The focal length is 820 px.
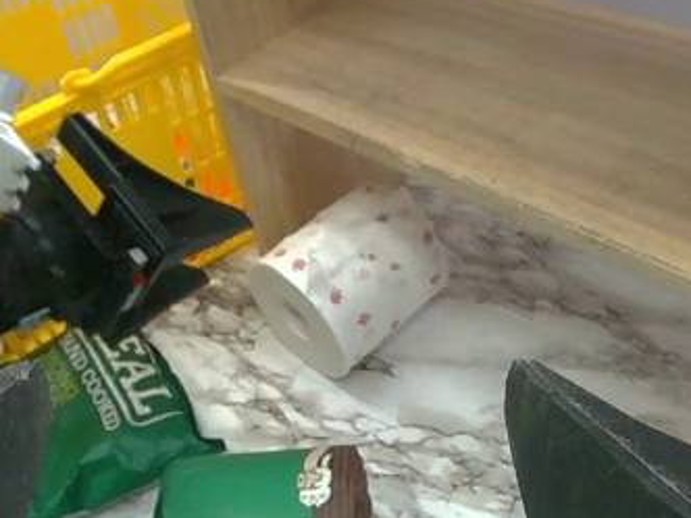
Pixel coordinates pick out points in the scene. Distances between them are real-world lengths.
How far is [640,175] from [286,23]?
29.7cm

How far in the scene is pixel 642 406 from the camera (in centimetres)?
58.5

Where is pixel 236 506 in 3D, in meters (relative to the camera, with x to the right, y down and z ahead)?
(-0.062, 0.140, 0.456)

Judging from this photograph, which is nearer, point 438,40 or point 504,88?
point 504,88

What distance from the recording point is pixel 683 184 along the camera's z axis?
16.83 inches

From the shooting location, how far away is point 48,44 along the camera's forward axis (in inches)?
32.47

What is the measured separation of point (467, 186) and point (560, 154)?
55 mm

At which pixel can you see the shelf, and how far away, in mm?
(550, 84), 510 mm

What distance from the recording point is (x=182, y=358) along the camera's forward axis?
682 mm

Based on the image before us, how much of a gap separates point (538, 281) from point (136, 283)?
1.212 feet

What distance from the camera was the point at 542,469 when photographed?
5.06 inches

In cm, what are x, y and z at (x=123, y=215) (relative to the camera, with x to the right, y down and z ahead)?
(-11.7, -2.3, 42.7)

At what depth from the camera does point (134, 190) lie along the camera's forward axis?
1.408ft

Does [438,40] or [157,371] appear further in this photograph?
[157,371]

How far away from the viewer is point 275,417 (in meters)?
0.625

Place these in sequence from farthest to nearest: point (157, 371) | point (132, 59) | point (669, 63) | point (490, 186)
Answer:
point (157, 371) > point (132, 59) > point (669, 63) > point (490, 186)

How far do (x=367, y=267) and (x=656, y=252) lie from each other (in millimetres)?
228

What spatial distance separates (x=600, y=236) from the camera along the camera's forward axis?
1.344ft
